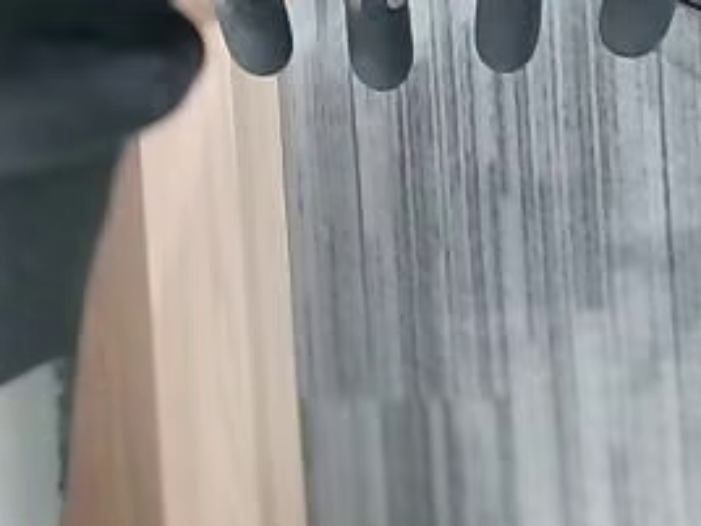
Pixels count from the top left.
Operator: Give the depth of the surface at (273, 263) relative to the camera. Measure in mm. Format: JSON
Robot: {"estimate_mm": 739}
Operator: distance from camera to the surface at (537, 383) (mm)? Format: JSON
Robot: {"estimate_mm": 650}
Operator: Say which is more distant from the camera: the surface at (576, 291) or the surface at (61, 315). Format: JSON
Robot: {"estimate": "surface at (576, 291)"}
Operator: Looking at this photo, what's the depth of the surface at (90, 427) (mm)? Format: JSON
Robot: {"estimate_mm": 781}
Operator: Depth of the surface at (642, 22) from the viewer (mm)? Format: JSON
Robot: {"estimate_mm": 174}
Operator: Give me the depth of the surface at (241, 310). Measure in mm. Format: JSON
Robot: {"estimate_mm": 708}
